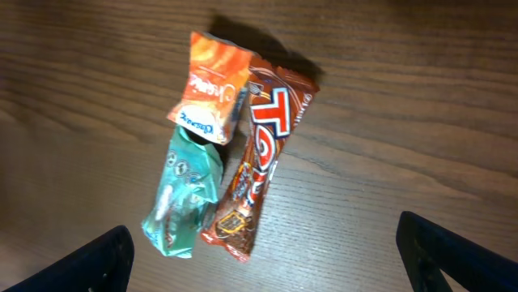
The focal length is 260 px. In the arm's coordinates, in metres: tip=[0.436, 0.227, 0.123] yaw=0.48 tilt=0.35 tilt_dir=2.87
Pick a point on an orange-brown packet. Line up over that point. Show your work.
Orange-brown packet: at (281, 90)
Spot straight below the gripper: (297, 158)
Error right in the picture ≈ -0.010 m
Error up in the picture ≈ 0.055 m
Picture right, in the arm's axes = (cos(yaw), sin(yaw)) = (cos(0.48), sin(0.48)) = (0.887, 0.462)
Picture up, in the arm's axes = (-sin(yaw), cos(yaw)) = (-0.462, 0.887)
Move = error right × picture right + error up × picture up = -0.010 × (0.887, 0.462) + 0.055 × (-0.462, 0.887) = (-0.034, 0.044) m
Target = tip + move = (0.436, 0.227) + (-0.034, 0.044) = (0.402, 0.271) m
Length of the move = √((-0.034)² + 0.044²) = 0.056 m
Lined up to begin with (within 0.02 m)? 0.056 ≥ 0.02, so no
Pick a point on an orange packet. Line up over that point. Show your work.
Orange packet: at (205, 113)
Spot straight below the gripper: (297, 158)
Error right in the picture ≈ -0.064 m
Error up in the picture ≈ 0.038 m
Picture right, in the arm's axes = (cos(yaw), sin(yaw)) = (cos(0.48), sin(0.48)) = (0.887, 0.462)
Picture up, in the arm's axes = (-sin(yaw), cos(yaw)) = (-0.462, 0.887)
Move = error right × picture right + error up × picture up = -0.064 × (0.887, 0.462) + 0.038 × (-0.462, 0.887) = (-0.074, 0.004) m
Target = tip + move = (0.436, 0.227) + (-0.074, 0.004) = (0.362, 0.231) m
Length of the move = √((-0.074)² + 0.004²) = 0.074 m
Lined up to begin with (within 0.02 m)? 0.074 ≥ 0.02, so no
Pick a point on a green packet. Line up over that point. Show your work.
Green packet: at (186, 201)
Spot straight below the gripper: (297, 158)
Error right in the picture ≈ -0.083 m
Error up in the picture ≈ -0.032 m
Picture right, in the arm's axes = (cos(yaw), sin(yaw)) = (cos(0.48), sin(0.48)) = (0.887, 0.462)
Picture up, in the arm's axes = (-sin(yaw), cos(yaw)) = (-0.462, 0.887)
Move = error right × picture right + error up × picture up = -0.083 × (0.887, 0.462) + (-0.032) × (-0.462, 0.887) = (-0.059, -0.067) m
Target = tip + move = (0.436, 0.227) + (-0.059, -0.067) = (0.377, 0.160) m
Length of the move = √((-0.059)² + (-0.067)²) = 0.089 m
Lined up to begin with (within 0.02 m)? 0.089 ≥ 0.02, so no
